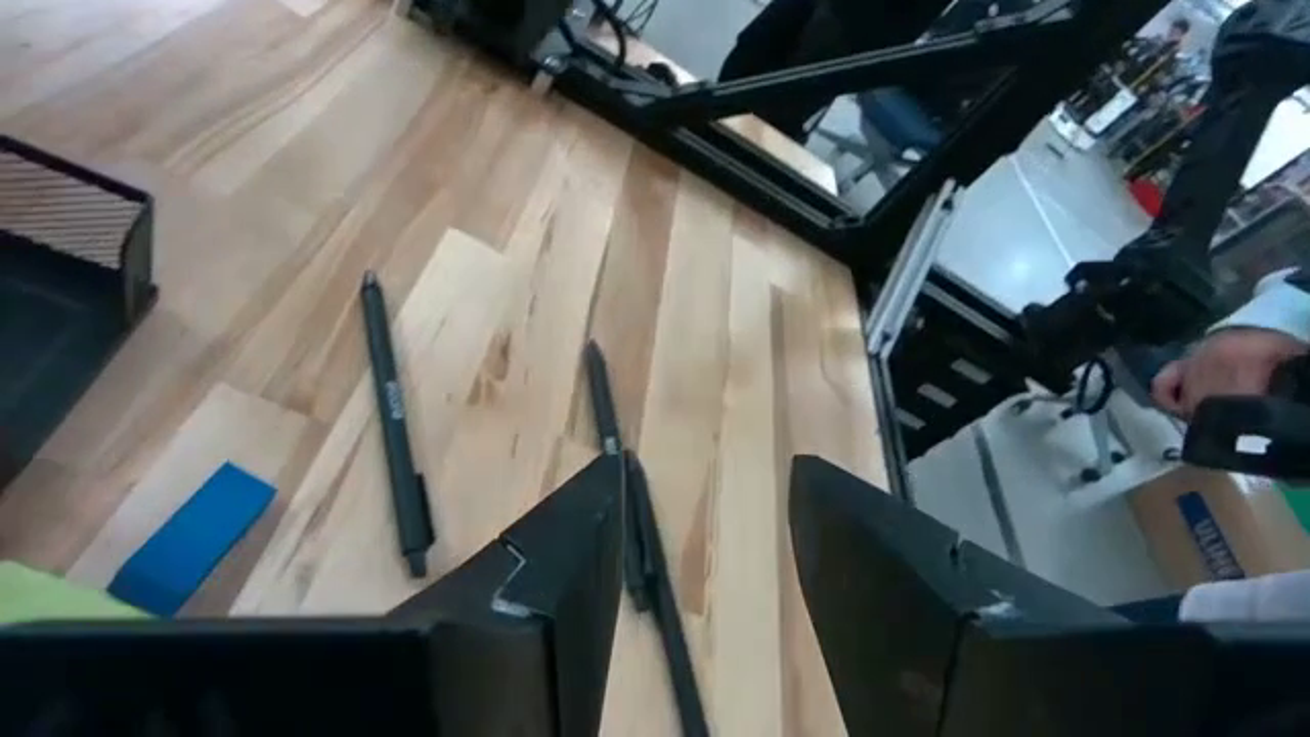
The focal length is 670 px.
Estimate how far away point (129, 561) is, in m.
0.199
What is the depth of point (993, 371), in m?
0.657
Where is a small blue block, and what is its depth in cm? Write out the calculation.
Pixel: (166, 570)
Edge pixels: (169, 520), (216, 563)
Apparent size = √((216 - 169)² + (563 - 520)²) = 64 px
Actual size ≈ 2.0 cm
Depth = focal length · actual size / apparent size = 670 · 2.0 / 64 = 20.9 cm
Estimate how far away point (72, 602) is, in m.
0.188
